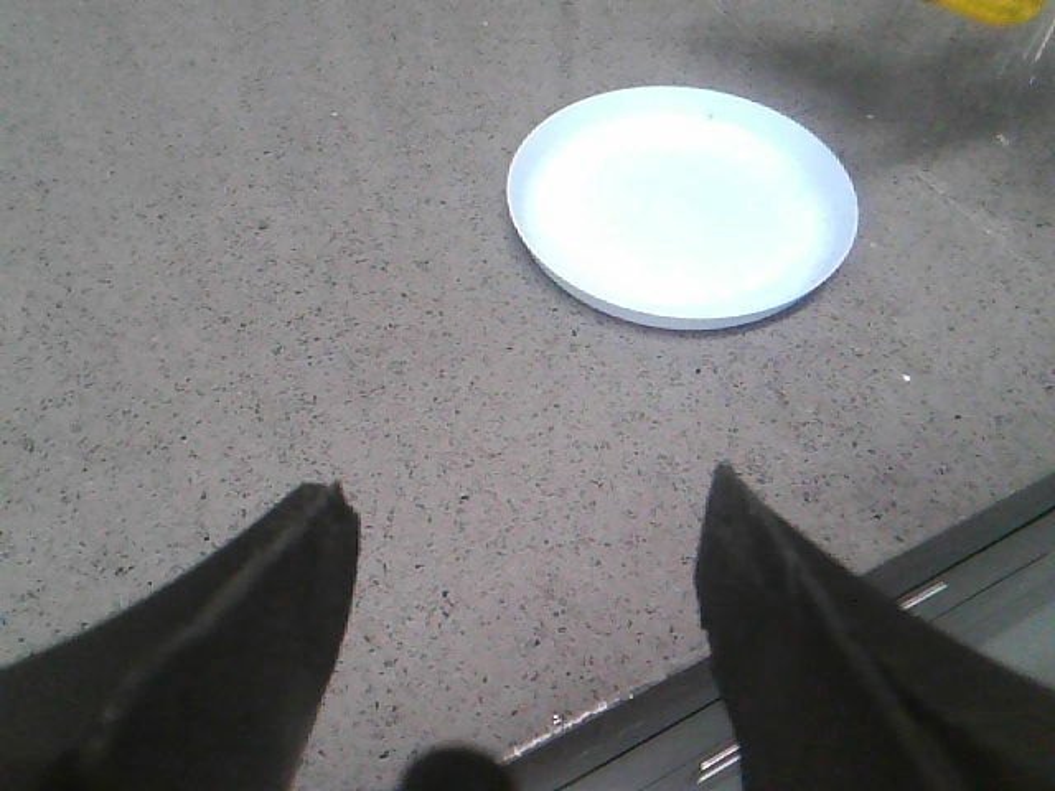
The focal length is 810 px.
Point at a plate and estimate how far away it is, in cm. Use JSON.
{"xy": [676, 206], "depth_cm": 44.4}
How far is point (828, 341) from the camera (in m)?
0.389
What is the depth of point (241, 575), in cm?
8.7
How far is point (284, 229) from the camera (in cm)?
43.5
